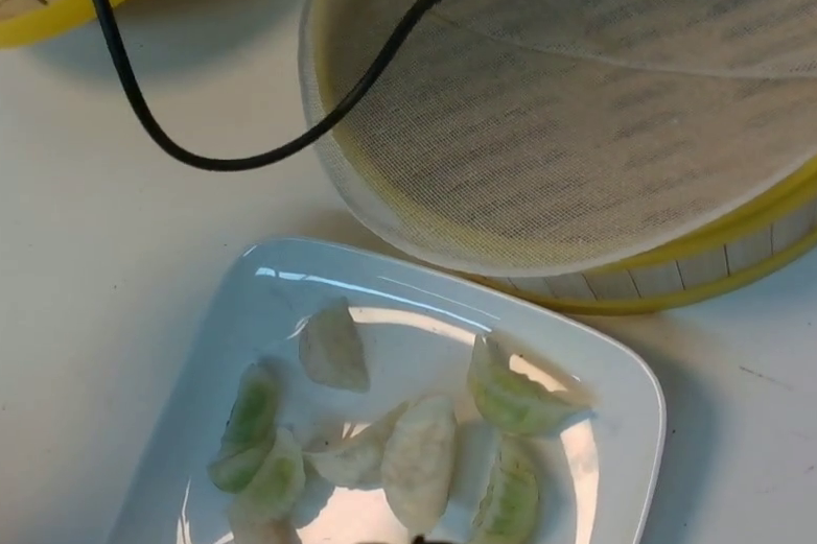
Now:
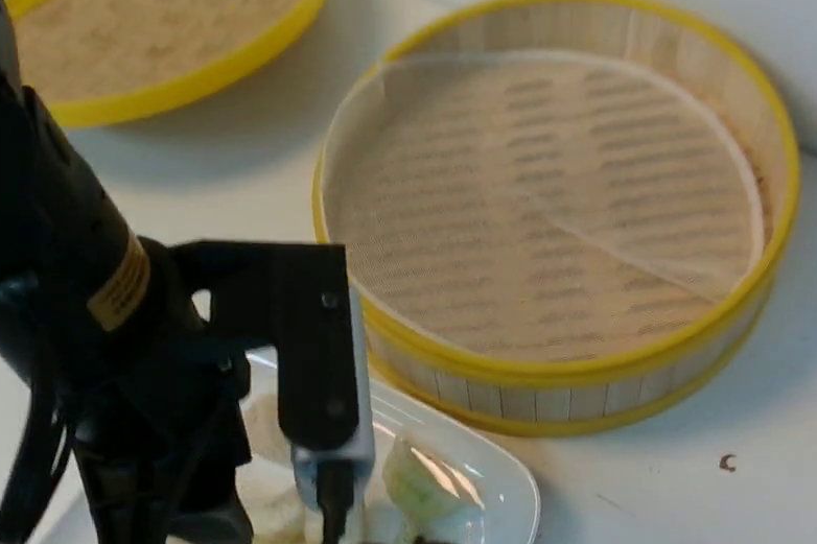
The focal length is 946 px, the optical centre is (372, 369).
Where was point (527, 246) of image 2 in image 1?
[602, 63]
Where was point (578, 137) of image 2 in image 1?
out of view
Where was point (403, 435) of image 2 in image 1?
[489, 334]
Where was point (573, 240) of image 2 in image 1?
[662, 41]
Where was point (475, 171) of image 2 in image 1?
out of view
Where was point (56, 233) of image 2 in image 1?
moved
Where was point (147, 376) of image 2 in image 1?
moved
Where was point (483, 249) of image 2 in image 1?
[546, 79]
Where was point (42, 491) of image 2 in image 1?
moved
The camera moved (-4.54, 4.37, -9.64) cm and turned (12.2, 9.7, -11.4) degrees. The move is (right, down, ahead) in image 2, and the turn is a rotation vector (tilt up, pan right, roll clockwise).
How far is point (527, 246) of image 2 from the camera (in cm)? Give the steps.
In image 1: (602, 63)
Lens distortion: small
Without the rotation = (602, 63) rotated by (-12.2, -9.7, 11.4) degrees = (465, 311)
Disparity in y = 311 - 246 = 65 px
Pixels from centre = 311 - 369 = -58 px
Depth = (focal length * move down - pixels from centre * move ahead) / disparity = (946 * 4.37 - (-58) * (-9.64)) / 65 = (4134.02 - 559.12) / 65 = 3574.9 / 65 = 55.0 cm
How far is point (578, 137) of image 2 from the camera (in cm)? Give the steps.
In image 1: out of view, so can't triangulate
Depth ~ 57.7 cm
